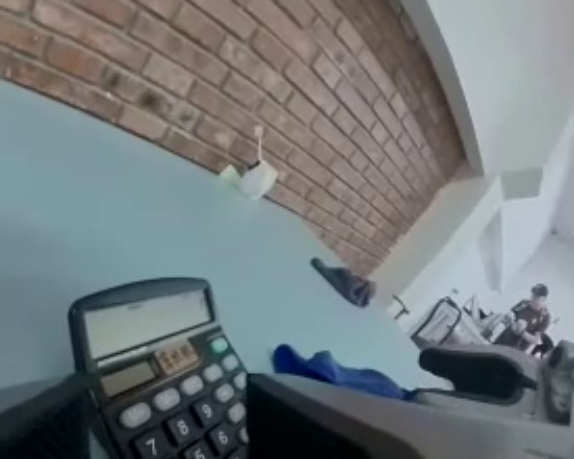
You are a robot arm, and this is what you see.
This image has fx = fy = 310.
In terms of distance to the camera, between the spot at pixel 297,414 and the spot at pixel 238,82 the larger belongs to the spot at pixel 238,82.
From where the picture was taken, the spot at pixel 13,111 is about 0.321m away.
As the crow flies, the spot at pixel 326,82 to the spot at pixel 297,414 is 0.911m.
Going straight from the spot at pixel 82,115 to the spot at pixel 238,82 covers 0.366m.
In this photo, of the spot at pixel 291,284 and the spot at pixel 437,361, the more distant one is the spot at pixel 291,284.
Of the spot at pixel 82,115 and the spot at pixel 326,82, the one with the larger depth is the spot at pixel 326,82.
